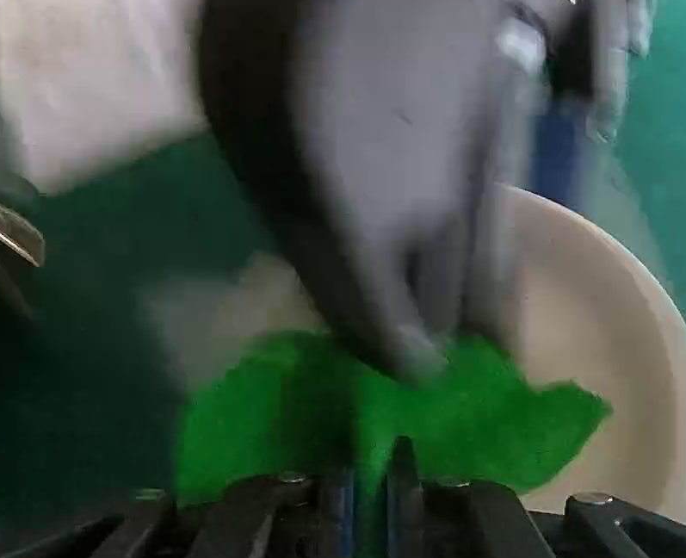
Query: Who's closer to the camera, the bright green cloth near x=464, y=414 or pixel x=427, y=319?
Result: The closer one is pixel x=427, y=319.
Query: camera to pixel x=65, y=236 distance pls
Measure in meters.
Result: 0.202 meters, roughly.
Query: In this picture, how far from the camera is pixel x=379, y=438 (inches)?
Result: It's about 4.9 inches away.
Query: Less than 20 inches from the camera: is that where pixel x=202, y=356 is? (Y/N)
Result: Y.
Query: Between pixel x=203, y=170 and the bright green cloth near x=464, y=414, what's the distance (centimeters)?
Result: 12.5 centimeters
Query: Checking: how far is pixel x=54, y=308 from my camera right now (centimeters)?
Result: 19.5 centimeters, roughly.
